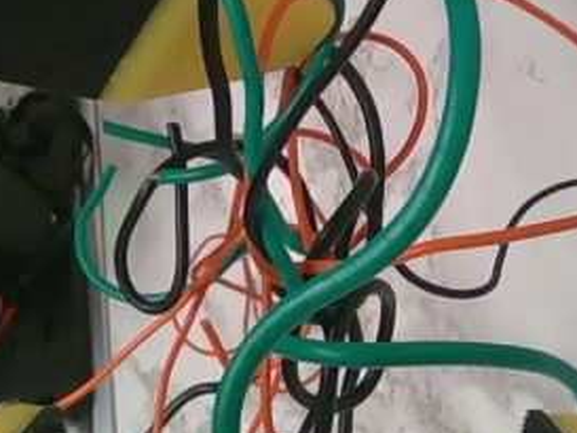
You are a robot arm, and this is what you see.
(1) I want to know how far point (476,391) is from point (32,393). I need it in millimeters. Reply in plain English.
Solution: Measured point to point, point (476,391) and point (32,393) are 196 millimeters apart.
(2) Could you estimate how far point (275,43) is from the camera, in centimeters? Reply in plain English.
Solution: The distance between the lens and point (275,43) is 13.9 centimeters.
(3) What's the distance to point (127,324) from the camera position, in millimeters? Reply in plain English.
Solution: The z-distance from the camera to point (127,324) is 385 millimeters.
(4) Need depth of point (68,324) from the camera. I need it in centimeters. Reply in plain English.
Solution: The depth of point (68,324) is 38.7 centimeters.
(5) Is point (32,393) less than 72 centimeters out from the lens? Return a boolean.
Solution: true
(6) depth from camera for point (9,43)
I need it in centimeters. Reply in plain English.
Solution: In camera coordinates, point (9,43) has a depth of 12.8 centimeters.
